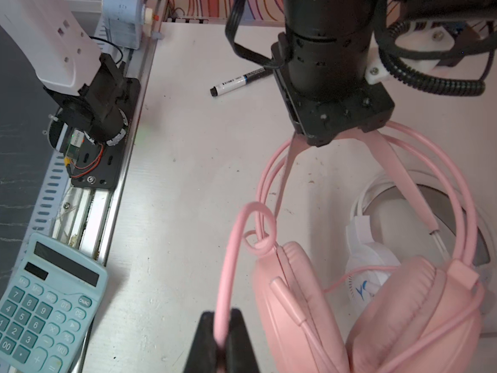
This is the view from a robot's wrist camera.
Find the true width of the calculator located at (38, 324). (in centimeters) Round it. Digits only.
12

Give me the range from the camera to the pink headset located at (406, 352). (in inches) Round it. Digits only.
7

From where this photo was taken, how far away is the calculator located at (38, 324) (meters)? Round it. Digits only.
0.36

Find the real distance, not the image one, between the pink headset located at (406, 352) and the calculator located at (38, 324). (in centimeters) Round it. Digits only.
40

